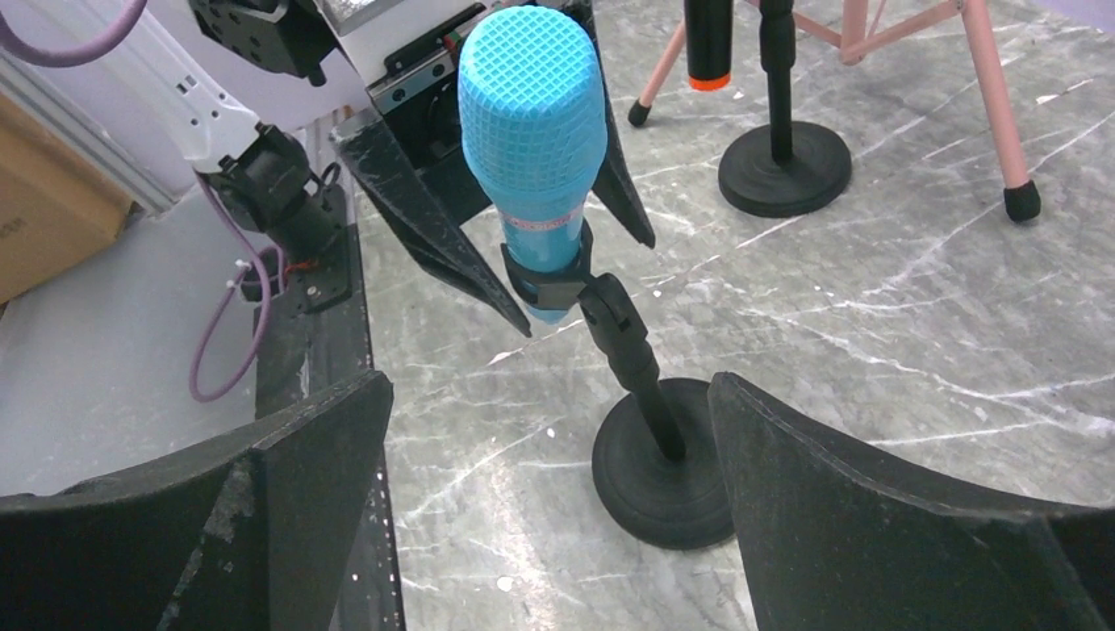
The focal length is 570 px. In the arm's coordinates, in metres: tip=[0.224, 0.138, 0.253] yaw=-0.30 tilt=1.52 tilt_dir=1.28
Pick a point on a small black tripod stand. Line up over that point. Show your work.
Small black tripod stand: pixel (656, 466)
Going straight down, the gripper lands at: (681, 587)
Error right in the picture ~ -0.006 m
Error up in the picture ~ 0.071 m
Picture right, in the arm's axes = (cos(yaw), sin(yaw)) = (cos(-0.30), sin(-0.30)) = (0.955, -0.296)
Picture up, in the arm's axes = (-sin(yaw), cos(yaw)) = (0.296, 0.955)
Move = error right * picture right + error up * picture up = -0.006 * (0.955, -0.296) + 0.071 * (0.296, 0.955) = (0.015, 0.070) m
New position = tip + move = (0.224, 0.138) + (0.015, 0.070) = (0.239, 0.208) m
Distance to move = sqrt(0.015**2 + 0.070**2) = 0.072 m
Lined up already (within 0.02 m)? 0.072 >= 0.02, so no
